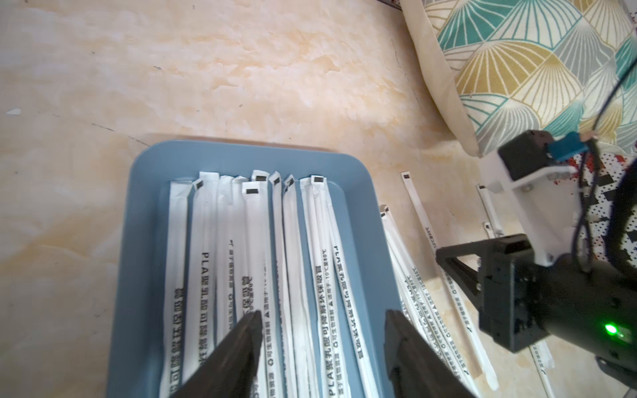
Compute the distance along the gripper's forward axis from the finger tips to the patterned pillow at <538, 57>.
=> around 22.2 cm
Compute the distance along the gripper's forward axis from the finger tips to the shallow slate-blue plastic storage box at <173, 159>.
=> around 9.3 cm
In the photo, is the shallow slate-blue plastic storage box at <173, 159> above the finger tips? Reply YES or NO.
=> YES
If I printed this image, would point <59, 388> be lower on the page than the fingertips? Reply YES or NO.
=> YES
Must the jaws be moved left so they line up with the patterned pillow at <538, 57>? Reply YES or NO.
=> NO
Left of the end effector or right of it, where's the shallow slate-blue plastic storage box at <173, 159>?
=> left
